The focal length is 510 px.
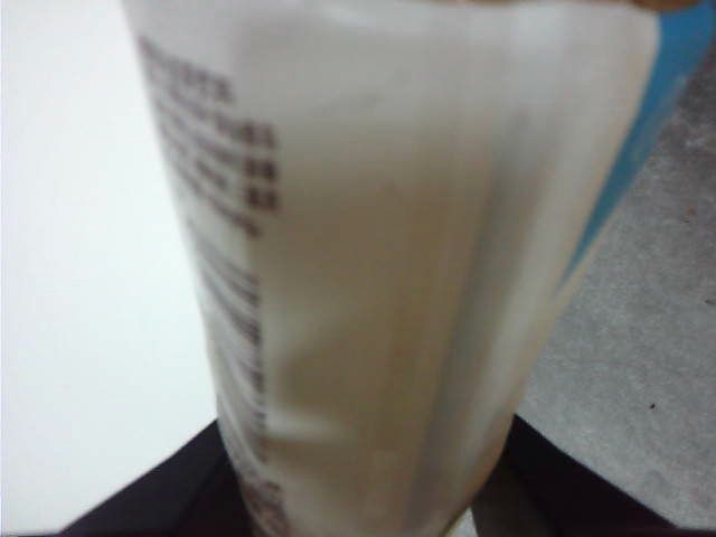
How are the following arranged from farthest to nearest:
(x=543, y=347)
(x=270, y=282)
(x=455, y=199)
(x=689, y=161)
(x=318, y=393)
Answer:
(x=543, y=347) > (x=689, y=161) > (x=270, y=282) > (x=455, y=199) > (x=318, y=393)

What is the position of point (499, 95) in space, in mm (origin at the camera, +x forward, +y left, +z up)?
(119, -31, 41)

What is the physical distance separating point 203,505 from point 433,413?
0.124ft

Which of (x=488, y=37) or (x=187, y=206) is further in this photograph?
(x=187, y=206)

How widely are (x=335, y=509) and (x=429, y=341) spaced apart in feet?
0.103

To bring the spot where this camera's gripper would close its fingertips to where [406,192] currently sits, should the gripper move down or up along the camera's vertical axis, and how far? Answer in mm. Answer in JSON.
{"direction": "up", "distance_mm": 46}

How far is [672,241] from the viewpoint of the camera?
0.756 ft

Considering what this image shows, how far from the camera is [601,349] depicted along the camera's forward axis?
284 mm

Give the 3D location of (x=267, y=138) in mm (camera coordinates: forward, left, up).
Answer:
(148, 29, 38)

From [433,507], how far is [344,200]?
67mm

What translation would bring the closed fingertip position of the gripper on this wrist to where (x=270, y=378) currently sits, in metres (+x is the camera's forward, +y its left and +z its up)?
(0.018, 0.028, -0.001)

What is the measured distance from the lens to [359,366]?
0.242 feet

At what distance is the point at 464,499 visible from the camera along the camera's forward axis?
8.7 cm

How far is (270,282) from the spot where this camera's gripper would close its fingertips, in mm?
38

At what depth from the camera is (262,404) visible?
10.6cm

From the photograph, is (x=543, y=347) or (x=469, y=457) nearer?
(x=469, y=457)

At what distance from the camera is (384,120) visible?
12.3 centimetres

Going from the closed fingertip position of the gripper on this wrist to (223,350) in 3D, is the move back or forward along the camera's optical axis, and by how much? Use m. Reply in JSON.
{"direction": "forward", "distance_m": 0.055}

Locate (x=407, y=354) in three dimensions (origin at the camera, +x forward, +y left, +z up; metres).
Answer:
(0.082, -0.007, -0.014)

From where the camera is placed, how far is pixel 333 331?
0.085m

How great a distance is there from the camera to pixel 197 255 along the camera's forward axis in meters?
0.199

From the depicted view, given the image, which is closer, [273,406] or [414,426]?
[414,426]

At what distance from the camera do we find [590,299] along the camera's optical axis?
27.8 centimetres

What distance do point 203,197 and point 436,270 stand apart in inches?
4.29

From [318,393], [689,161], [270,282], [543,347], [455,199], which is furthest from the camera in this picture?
[543,347]

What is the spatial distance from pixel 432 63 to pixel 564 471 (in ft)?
0.309
